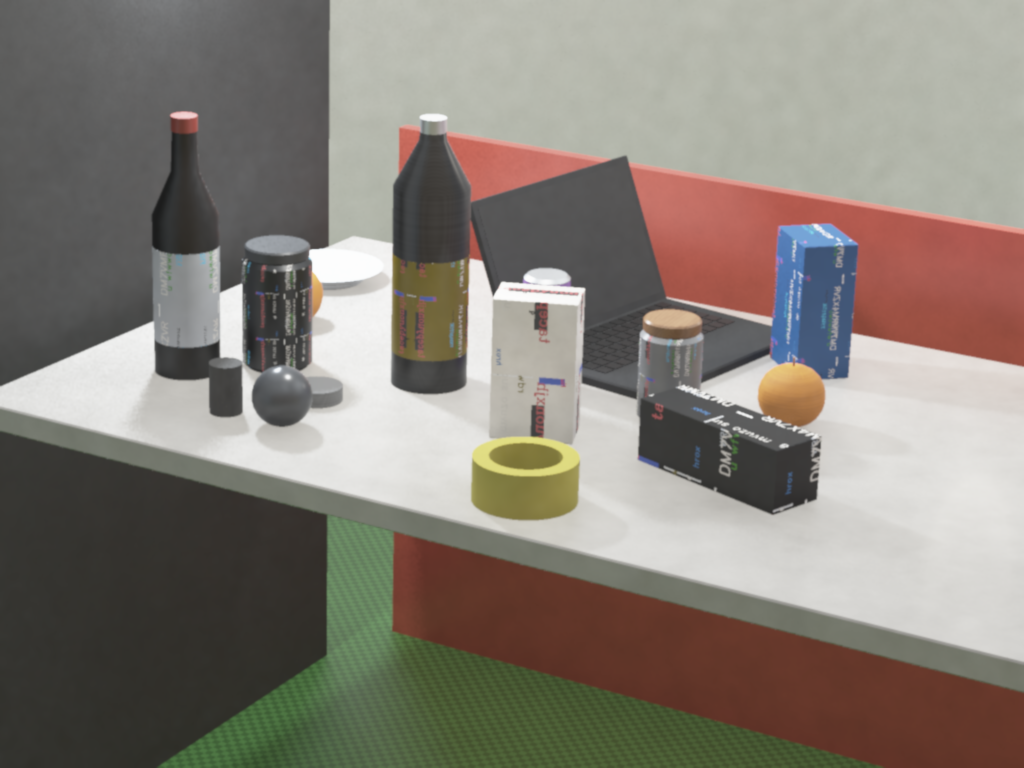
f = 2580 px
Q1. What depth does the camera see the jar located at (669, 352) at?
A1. 281 centimeters

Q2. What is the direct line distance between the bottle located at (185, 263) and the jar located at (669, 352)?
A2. 56 centimeters

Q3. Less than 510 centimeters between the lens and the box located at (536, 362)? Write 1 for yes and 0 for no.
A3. 1

